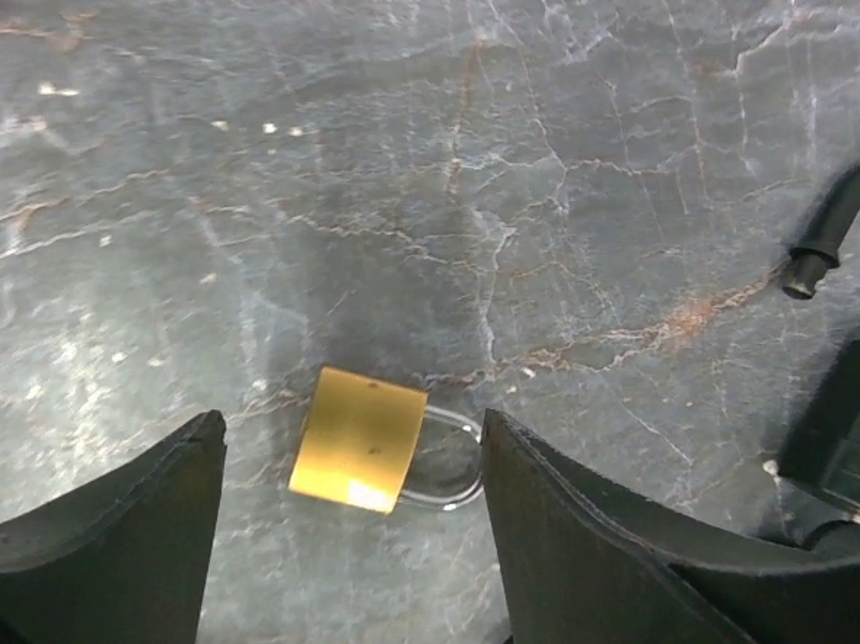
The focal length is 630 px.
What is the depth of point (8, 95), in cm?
16.9
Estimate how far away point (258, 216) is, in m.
0.18
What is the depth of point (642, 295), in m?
0.19
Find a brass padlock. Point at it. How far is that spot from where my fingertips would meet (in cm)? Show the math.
Where the fingertips would meet: pixel (353, 424), depth ~ 14.9 cm
Brass padlock: pixel (368, 411), depth ~ 17.3 cm
Forward = object depth - fingertip depth = 17.3 - 14.9 = 2.4 cm
Right of the fingertips ~ 0.4 cm
Down from the fingertips ~ -0.1 cm
Total distance = sqrt(forward**2 + right**2 + down**2) = sqrt(2.4**2 + 0.4**2 + (-0.1)**2) = 2.4 cm
